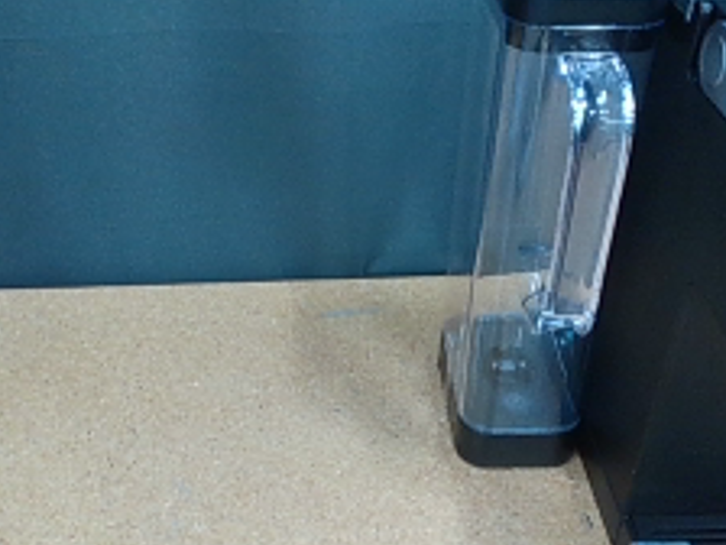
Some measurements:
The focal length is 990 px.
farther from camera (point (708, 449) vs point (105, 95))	Point (105, 95)
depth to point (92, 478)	0.605 metres
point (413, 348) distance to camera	0.716 metres
